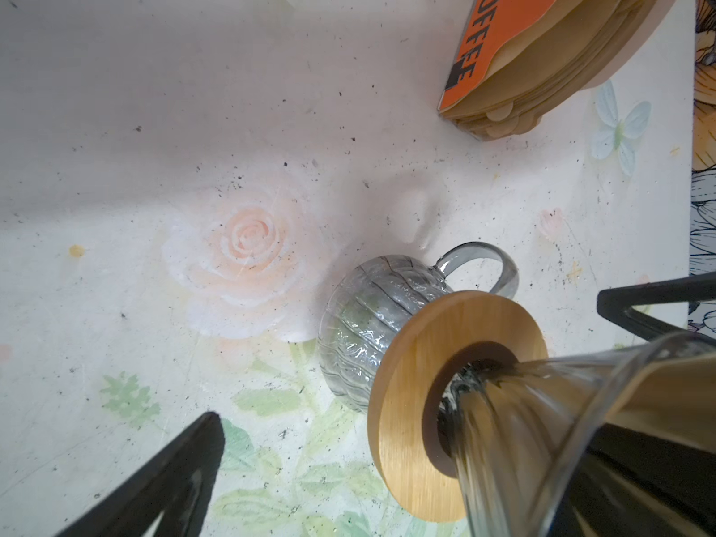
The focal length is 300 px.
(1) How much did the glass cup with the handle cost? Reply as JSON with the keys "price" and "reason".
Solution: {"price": null, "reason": "The photo doesn't show what the cup cost, so I can't tell."}
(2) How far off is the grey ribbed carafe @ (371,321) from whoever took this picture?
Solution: 0.177 metres or so.
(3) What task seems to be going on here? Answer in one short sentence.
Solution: Someone or something seems to be setting up a pour-over coffee dripper on a glass cup.
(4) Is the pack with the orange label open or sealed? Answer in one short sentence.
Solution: It is open, with the brown papers inside showing.
